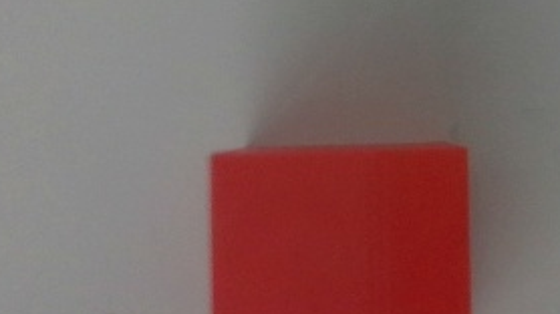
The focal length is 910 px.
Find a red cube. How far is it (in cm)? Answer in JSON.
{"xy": [343, 278], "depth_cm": 17.9}
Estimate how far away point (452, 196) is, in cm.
18.1
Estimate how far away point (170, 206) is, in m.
0.232
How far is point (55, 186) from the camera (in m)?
0.232
